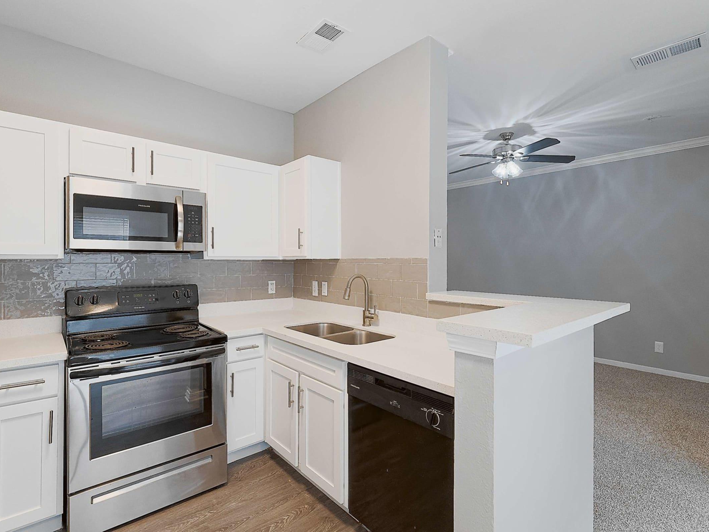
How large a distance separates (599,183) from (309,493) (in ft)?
16.5

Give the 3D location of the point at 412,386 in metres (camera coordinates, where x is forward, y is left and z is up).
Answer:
(1.57, -0.24, -0.50)

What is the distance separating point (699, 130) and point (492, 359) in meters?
4.72

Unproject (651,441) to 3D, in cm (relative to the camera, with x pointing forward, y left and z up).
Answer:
(297, -227, -134)

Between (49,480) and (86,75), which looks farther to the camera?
(86,75)

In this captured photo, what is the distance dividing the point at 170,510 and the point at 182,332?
997mm

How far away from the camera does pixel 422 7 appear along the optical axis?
2100mm

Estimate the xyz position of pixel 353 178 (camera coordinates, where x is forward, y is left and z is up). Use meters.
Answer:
(2.91, 0.01, 0.67)

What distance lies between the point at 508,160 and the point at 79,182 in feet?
12.5

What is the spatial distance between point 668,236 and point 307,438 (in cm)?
478

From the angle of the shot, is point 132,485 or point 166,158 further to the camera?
point 166,158

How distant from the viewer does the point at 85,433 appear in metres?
1.84

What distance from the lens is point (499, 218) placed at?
20.0 feet

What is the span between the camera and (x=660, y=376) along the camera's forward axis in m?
4.60

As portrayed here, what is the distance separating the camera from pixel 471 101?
3413mm

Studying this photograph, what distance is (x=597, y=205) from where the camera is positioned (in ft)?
16.5

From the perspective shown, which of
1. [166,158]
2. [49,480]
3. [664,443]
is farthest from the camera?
[664,443]

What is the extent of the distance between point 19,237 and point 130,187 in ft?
2.00

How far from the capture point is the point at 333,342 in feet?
6.87

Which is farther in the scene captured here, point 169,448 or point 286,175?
point 286,175

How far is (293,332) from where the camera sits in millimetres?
2408

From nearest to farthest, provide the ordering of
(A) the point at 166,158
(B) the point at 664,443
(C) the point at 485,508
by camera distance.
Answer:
(C) the point at 485,508
(A) the point at 166,158
(B) the point at 664,443

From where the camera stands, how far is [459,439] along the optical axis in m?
1.22
